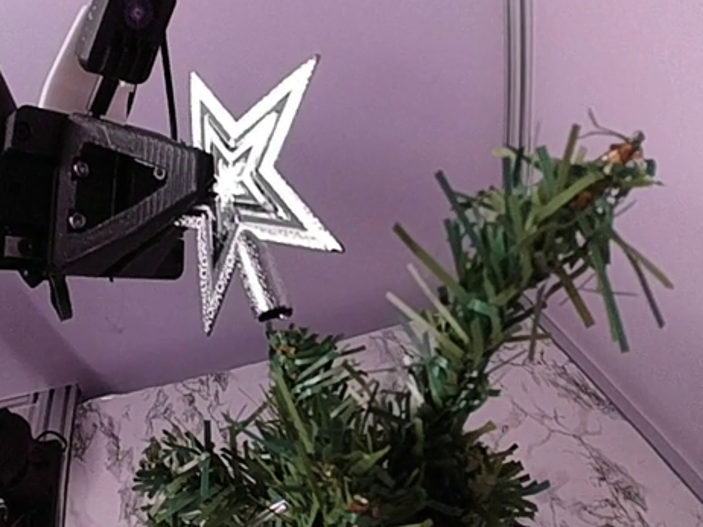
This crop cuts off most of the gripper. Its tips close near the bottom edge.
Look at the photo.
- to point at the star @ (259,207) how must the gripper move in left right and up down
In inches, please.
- 1.0 inches left, 1.3 inches up
